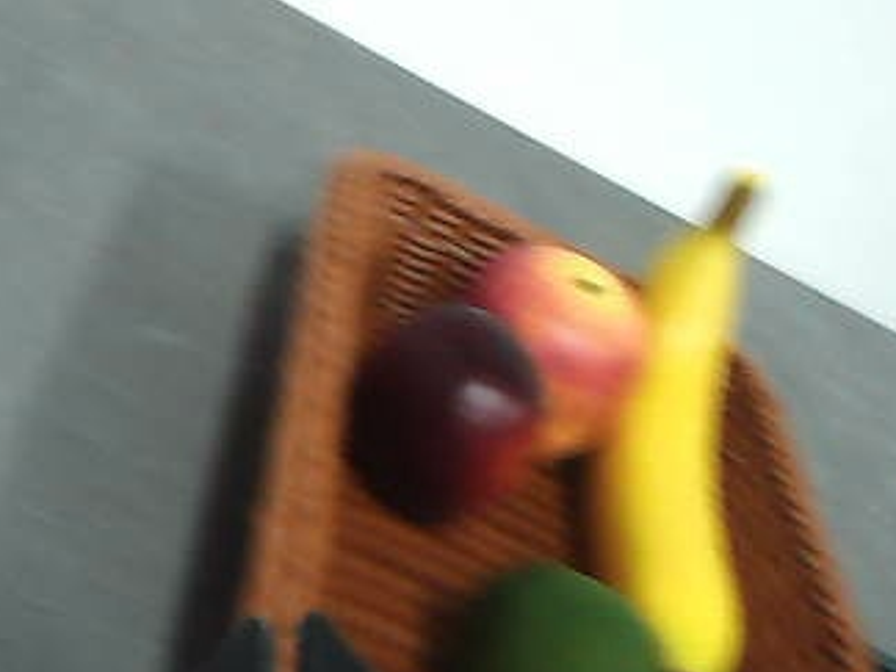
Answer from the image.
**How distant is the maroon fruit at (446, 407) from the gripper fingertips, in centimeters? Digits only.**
25.1

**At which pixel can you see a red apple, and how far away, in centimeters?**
(573, 327), 41.2 centimeters

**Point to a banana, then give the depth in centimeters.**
(670, 460), 42.0 centimeters

